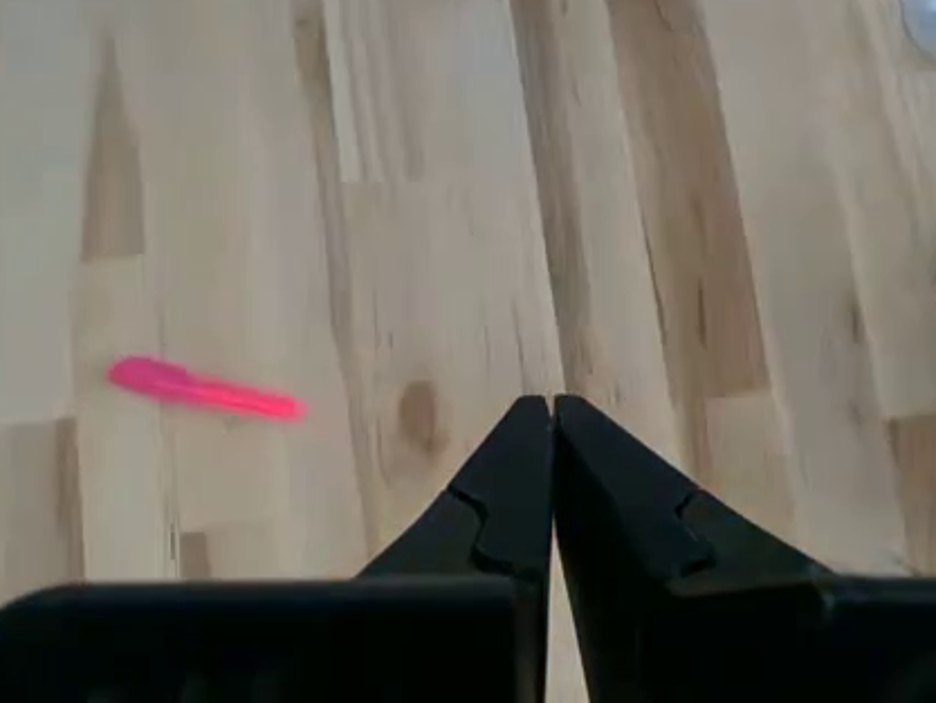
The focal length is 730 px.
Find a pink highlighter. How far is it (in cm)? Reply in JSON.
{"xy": [147, 376], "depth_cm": 32.4}
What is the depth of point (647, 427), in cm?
31.3
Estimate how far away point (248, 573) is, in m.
0.314
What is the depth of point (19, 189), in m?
0.341
